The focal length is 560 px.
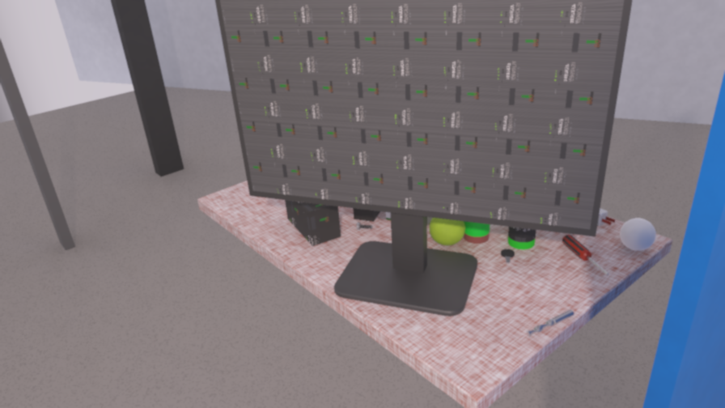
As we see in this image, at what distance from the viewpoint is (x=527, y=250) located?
101.1cm

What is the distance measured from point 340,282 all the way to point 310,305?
124.9 centimetres

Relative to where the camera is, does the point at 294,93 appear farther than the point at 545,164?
Yes

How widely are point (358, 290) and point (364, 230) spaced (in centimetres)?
20.8

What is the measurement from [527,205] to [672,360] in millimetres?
375

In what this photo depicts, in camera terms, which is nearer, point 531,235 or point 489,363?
point 489,363

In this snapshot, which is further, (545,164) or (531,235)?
(531,235)

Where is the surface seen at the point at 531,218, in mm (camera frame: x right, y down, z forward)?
(249, 22, 827)

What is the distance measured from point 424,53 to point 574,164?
25.6 cm

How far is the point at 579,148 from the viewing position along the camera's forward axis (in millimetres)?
754

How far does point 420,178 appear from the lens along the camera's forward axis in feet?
2.817

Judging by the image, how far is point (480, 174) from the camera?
822mm

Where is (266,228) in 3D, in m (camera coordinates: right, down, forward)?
(-0.195, 0.050, 1.140)

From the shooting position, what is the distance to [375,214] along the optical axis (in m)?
1.142

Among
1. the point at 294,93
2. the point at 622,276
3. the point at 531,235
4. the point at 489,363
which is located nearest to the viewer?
the point at 489,363

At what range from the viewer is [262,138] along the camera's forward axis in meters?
0.925

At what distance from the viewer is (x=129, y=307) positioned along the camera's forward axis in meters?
2.217

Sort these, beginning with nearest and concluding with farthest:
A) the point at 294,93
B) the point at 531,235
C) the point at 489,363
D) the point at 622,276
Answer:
the point at 489,363, the point at 294,93, the point at 622,276, the point at 531,235

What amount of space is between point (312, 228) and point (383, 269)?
168mm

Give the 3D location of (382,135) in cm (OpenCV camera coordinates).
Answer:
(3.0, -10.3, 84.7)

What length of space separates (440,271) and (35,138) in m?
2.138

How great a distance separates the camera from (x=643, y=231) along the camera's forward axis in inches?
37.61

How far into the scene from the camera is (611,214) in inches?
102.61
